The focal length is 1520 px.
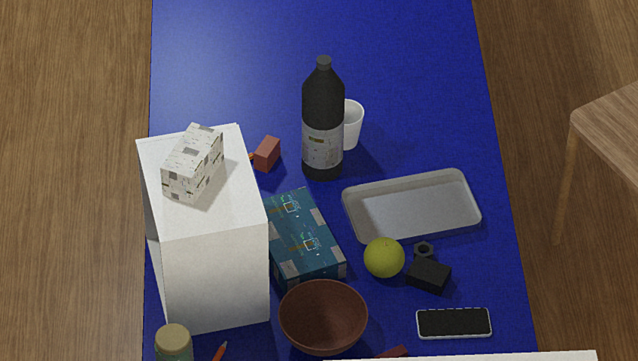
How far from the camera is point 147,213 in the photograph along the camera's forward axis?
3.033 meters

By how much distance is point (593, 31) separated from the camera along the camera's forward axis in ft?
15.024

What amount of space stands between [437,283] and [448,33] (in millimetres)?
781

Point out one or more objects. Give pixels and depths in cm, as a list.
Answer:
- bottle (323,122): 308.8 cm
- jar (173,344): 278.6 cm

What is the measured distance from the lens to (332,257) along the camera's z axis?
300.7 cm

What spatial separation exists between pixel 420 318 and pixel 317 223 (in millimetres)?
290

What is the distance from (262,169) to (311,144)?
14.5cm

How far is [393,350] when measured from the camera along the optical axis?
9.493 feet

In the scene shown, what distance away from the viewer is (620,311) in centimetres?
385.0

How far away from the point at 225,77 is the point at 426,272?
73.2cm

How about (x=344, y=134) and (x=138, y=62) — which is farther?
(x=138, y=62)

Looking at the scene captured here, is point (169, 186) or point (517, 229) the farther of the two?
point (517, 229)

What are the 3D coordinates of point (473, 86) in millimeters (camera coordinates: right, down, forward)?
(348, -213, 3424)

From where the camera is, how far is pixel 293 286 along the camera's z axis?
2993 millimetres

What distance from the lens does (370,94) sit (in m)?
3.402

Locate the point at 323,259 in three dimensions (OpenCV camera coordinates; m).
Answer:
(0.008, 0.157, 3.003)

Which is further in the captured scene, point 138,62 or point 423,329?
point 138,62

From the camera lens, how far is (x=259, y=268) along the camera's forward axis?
284.1 centimetres
